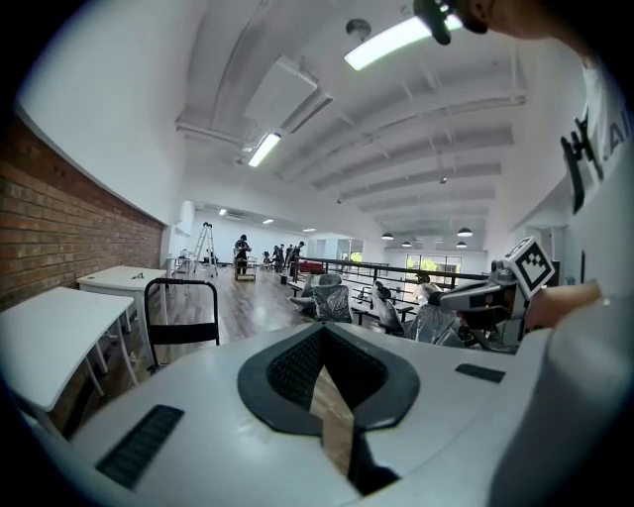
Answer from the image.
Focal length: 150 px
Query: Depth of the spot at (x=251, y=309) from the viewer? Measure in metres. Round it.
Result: 2.5 metres
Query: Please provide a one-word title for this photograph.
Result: Workspace
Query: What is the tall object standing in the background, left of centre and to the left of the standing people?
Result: A stepladder
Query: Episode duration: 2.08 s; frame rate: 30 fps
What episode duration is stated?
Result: 2.08 s
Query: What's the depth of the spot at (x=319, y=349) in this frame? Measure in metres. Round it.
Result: 0.1 metres
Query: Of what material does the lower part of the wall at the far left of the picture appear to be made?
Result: Brick
